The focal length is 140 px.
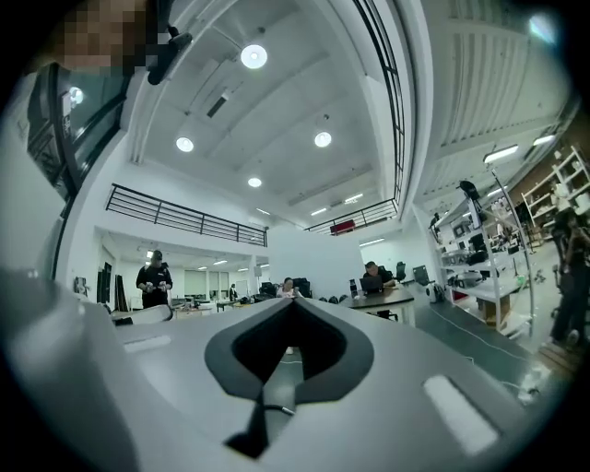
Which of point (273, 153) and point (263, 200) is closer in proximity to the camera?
point (273, 153)

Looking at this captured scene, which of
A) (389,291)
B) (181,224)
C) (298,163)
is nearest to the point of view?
(389,291)

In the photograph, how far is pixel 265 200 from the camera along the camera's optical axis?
738.8 centimetres

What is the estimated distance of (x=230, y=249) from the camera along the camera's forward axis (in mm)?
4749

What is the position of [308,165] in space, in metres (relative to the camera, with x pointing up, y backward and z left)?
(2.909, -5.851, -0.540)

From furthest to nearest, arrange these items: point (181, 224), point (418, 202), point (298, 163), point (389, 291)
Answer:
point (298, 163) > point (181, 224) > point (418, 202) > point (389, 291)

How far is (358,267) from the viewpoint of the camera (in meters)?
4.013

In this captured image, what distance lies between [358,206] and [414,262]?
4675 mm

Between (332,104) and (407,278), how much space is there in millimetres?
7070

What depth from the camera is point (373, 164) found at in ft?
19.261

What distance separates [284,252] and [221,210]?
3068 mm

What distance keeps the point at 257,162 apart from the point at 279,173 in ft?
3.845

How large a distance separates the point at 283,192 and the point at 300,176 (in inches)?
57.13

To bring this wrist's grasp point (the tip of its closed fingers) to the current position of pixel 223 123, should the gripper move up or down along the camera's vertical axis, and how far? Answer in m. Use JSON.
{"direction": "up", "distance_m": 3.552}

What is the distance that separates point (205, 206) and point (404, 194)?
6.420 m

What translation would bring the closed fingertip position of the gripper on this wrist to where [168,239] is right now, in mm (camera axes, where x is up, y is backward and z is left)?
(-192, -3082, 3692)

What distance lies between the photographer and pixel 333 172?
636.0cm

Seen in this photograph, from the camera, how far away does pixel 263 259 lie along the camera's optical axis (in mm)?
6061

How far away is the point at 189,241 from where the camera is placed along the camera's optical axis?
12.025 feet

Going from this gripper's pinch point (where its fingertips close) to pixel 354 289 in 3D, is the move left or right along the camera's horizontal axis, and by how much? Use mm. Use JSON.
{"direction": "right", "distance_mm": 808}

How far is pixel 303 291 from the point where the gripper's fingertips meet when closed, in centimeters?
453.9

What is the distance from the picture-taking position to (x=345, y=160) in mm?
5686

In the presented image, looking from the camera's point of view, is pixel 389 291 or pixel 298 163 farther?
pixel 298 163

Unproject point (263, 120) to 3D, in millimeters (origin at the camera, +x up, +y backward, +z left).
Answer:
(3572, -3745, 1066)

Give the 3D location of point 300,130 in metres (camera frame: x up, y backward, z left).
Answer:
(3.509, -4.253, -0.134)

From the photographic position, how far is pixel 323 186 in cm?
729.6

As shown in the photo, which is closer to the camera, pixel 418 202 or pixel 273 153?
pixel 418 202
